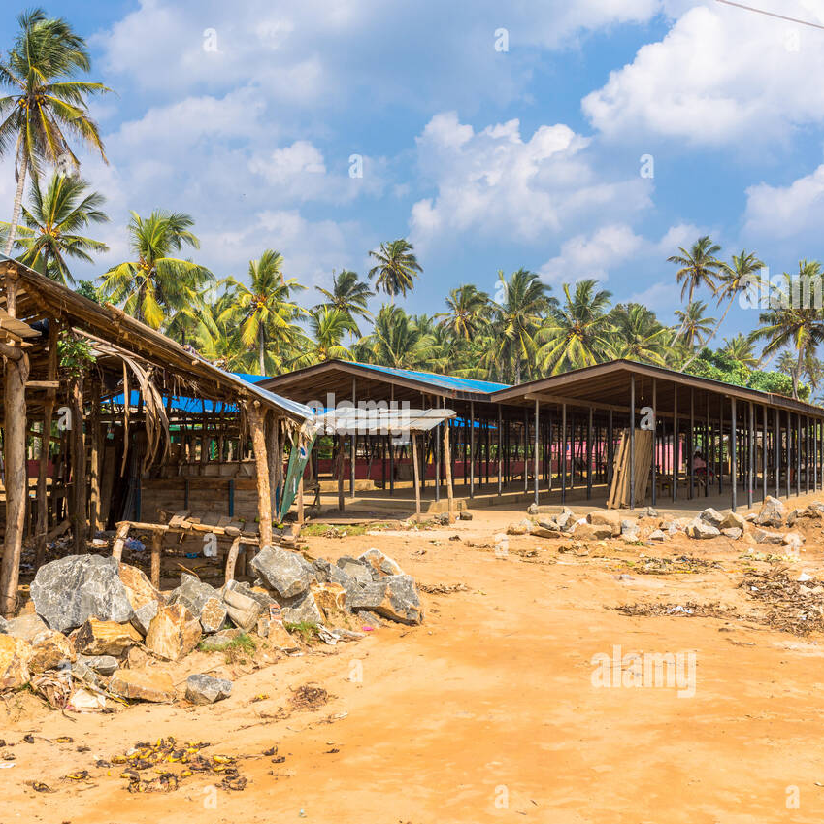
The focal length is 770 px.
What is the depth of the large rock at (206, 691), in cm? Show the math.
Opposite edges: (186, 689), (232, 689)
Actual span ≈ 37.7 cm
Span in the image = 232 - 186 = 46 px
Distance from the camera = focal length * actual span / span in the image = 770 * 37.7 / 46 = 631.1 cm
